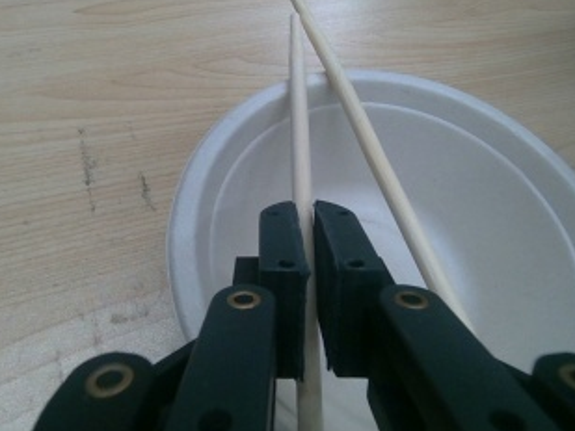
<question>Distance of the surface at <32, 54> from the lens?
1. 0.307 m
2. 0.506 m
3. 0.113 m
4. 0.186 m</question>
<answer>4. 0.186 m</answer>
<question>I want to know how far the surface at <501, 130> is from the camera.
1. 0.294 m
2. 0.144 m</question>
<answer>2. 0.144 m</answer>
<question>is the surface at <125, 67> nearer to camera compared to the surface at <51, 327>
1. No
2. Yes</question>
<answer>1. No</answer>
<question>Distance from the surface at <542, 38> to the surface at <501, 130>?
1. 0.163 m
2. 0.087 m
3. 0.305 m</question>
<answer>1. 0.163 m</answer>
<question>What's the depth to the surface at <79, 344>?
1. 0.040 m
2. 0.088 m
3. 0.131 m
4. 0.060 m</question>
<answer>3. 0.131 m</answer>
